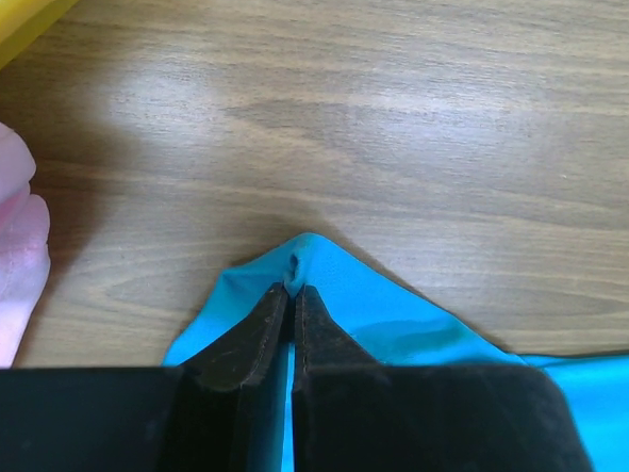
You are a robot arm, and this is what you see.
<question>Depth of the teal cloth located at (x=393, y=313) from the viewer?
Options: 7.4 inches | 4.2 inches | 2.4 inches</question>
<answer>7.4 inches</answer>
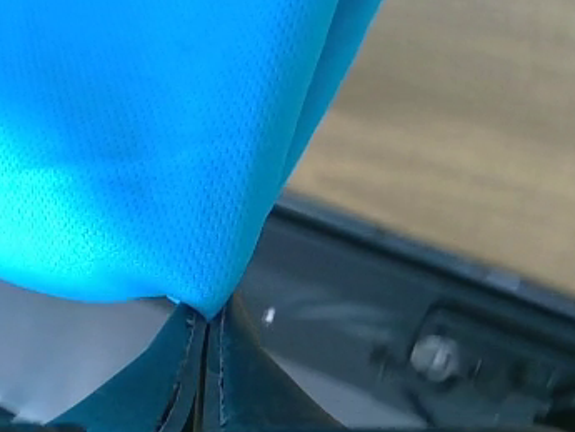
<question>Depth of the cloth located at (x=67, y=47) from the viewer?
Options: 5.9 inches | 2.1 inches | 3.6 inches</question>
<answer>5.9 inches</answer>
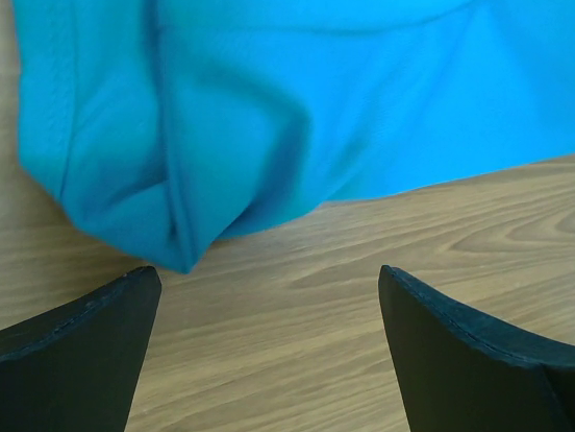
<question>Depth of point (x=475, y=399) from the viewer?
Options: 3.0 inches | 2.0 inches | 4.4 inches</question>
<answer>3.0 inches</answer>
